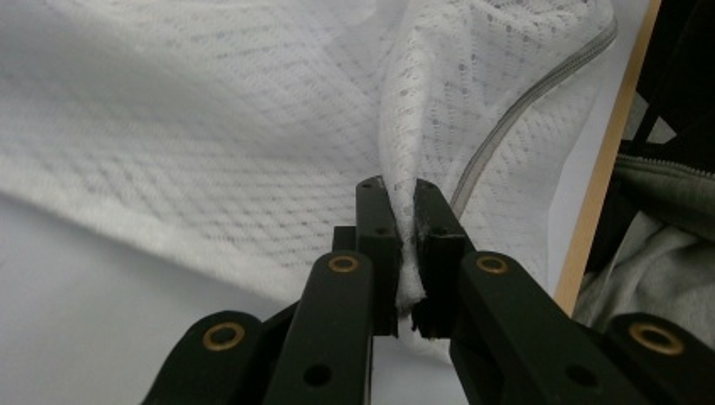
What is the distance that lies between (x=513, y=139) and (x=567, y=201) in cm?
6.2

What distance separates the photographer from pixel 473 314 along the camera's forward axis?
0.066 m

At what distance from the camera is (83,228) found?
0.120 meters

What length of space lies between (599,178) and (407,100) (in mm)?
162

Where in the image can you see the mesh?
[211,144]

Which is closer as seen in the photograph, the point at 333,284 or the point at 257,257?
the point at 333,284

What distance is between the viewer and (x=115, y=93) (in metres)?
0.131

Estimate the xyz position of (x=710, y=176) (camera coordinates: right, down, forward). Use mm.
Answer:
(280, -20, 286)

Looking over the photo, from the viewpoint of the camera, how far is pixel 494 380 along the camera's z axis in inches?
2.55

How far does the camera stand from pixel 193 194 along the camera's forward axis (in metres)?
0.118

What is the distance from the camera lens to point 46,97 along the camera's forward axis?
0.418 feet

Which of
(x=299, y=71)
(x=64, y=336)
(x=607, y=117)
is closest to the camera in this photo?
(x=64, y=336)

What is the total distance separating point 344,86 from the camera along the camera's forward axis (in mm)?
152

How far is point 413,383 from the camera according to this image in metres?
0.144

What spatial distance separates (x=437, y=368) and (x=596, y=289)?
17.3 cm

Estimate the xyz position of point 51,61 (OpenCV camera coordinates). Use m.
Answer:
(-0.106, -0.049, 0.126)

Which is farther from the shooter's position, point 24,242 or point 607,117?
point 607,117

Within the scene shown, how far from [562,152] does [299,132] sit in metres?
0.139
